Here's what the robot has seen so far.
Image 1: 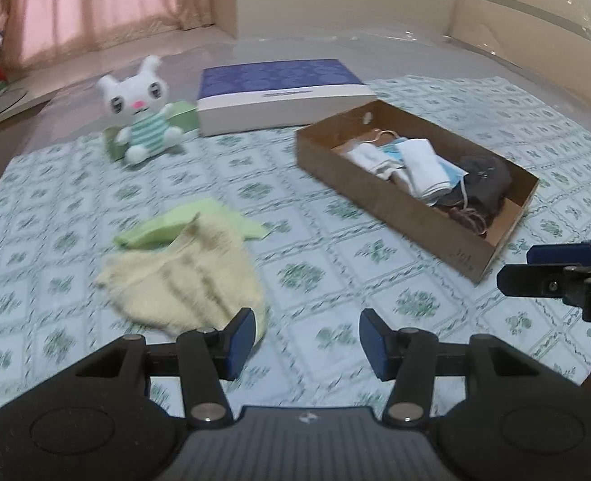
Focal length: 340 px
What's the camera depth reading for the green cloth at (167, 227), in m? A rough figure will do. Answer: 0.40m
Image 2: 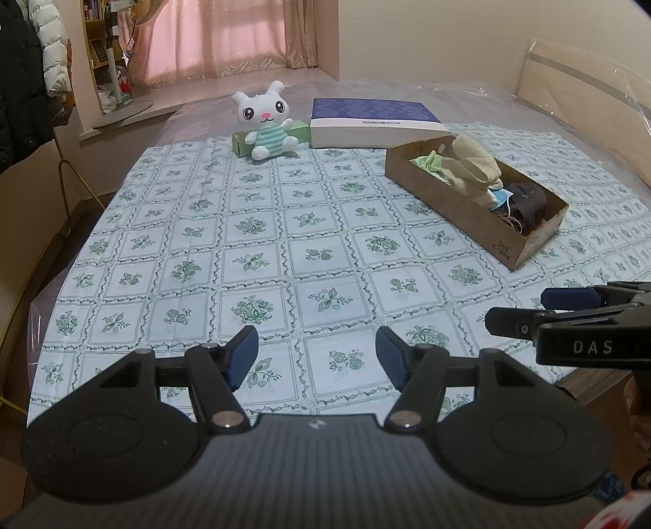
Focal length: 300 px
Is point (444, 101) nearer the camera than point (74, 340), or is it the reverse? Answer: point (74, 340)
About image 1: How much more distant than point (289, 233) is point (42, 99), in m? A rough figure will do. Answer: 0.60m
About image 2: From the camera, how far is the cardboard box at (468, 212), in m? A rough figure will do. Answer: 0.45m
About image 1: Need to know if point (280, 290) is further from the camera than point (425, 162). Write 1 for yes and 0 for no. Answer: 0
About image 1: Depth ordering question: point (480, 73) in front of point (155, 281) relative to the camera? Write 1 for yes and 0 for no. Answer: 0
